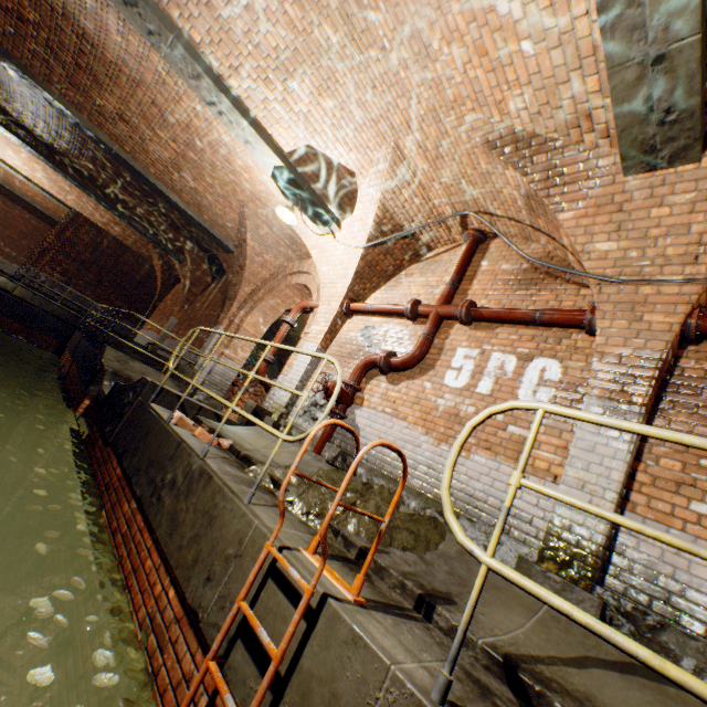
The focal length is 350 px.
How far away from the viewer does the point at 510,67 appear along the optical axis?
3.46m

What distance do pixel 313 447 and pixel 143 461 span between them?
2419 millimetres

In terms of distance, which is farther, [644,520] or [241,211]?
[241,211]

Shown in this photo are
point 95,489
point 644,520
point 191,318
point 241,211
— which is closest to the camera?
point 644,520

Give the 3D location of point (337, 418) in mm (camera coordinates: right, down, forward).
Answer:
(-256, 1033, 5648)

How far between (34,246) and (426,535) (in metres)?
29.2

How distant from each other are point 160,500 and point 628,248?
207 inches

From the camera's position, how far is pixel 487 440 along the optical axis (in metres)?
4.10

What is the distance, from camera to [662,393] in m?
3.32

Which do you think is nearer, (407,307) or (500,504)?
(500,504)

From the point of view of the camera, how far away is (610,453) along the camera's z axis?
316 cm

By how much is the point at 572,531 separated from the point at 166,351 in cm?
1372

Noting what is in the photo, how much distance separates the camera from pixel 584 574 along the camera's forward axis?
286cm

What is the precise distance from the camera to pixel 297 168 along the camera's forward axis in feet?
19.7

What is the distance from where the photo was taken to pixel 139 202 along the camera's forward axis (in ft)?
39.0

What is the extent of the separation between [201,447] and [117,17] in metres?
6.33

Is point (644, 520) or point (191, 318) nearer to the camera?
point (644, 520)

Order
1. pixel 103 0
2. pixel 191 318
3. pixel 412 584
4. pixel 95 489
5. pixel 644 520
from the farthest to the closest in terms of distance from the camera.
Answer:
1. pixel 191 318
2. pixel 103 0
3. pixel 95 489
4. pixel 644 520
5. pixel 412 584

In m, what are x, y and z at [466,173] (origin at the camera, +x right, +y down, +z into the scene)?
(1.58, -2.50, 4.93)

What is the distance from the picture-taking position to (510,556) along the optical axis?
130 inches

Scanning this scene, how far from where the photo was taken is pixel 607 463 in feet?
10.3

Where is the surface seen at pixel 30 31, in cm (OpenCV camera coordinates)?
(-597, -595, 653)

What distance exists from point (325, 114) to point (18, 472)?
9.76 meters
